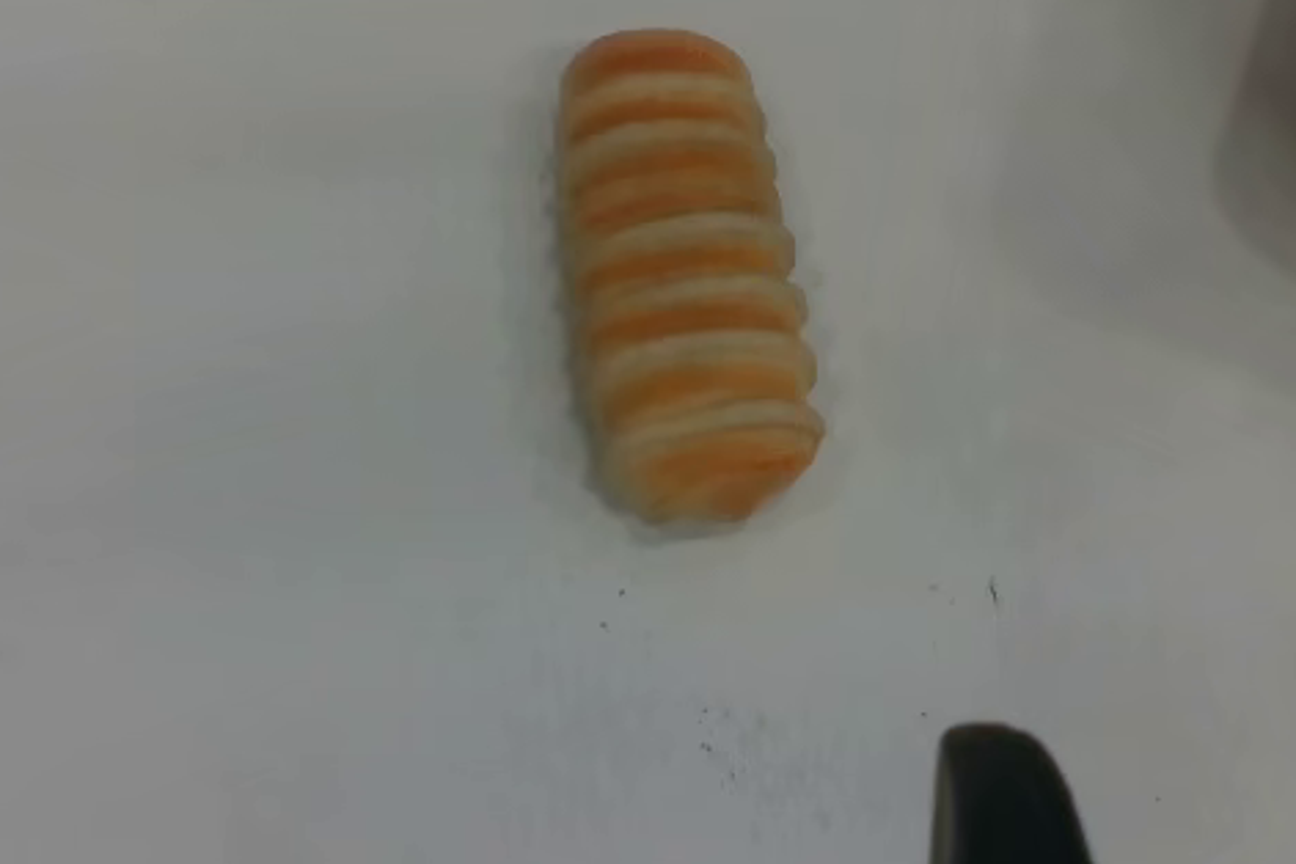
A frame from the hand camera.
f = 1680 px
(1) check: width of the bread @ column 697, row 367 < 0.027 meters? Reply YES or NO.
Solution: NO
